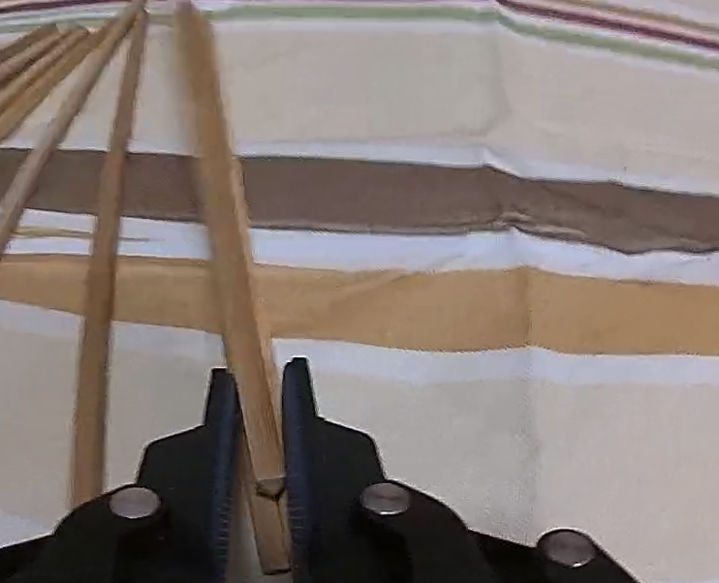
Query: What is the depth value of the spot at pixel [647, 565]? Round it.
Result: 11 cm.
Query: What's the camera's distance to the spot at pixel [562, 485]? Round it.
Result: 12 cm.
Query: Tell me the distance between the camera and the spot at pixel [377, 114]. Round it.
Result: 20 cm.
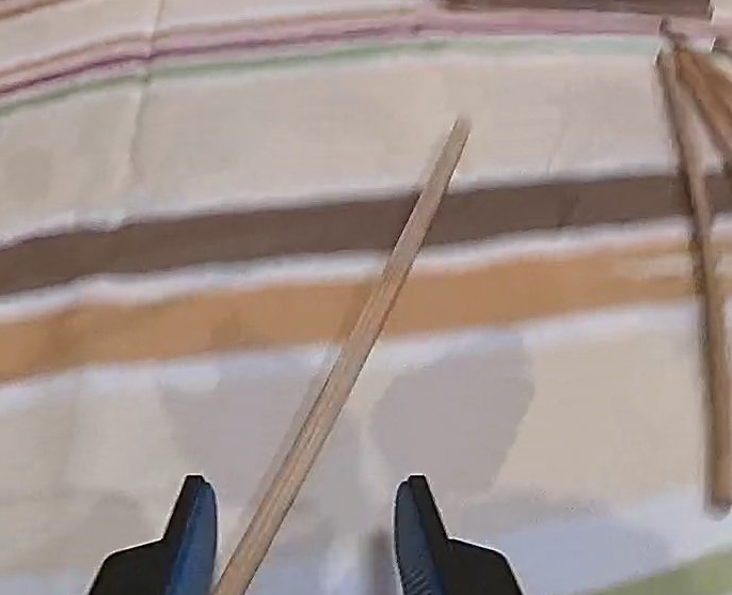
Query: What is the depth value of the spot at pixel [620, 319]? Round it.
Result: 18 cm.
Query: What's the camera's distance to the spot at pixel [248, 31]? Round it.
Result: 30 cm.
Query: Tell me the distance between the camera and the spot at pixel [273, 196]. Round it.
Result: 22 cm.
